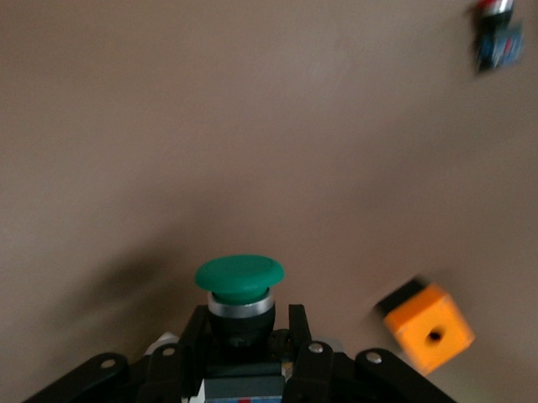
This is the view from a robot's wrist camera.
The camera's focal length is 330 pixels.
Tell me the width of the green button near (239, 279) in the real world. Measure in inches.
1.4
